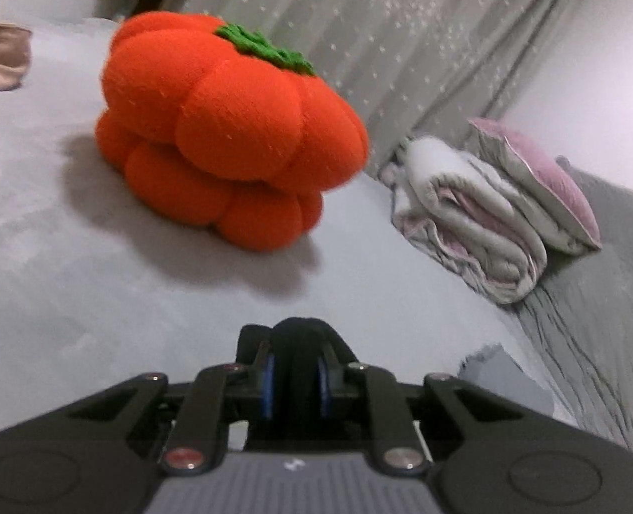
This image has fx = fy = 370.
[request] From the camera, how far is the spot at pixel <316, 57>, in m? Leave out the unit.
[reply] 2.048
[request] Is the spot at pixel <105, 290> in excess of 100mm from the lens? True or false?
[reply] True.
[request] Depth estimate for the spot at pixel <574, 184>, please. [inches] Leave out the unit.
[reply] 36.8
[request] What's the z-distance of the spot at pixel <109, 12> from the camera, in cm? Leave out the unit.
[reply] 177.0
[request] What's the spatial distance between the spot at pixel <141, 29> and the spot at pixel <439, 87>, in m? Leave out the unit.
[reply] 2.150
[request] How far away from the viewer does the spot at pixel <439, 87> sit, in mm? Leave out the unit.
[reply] 2088
